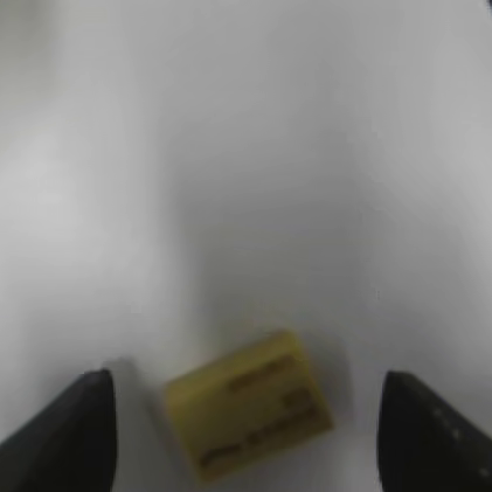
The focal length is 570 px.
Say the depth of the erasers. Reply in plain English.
About 12.3 cm.

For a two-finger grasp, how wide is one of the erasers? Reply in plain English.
Approximately 3.2 cm.

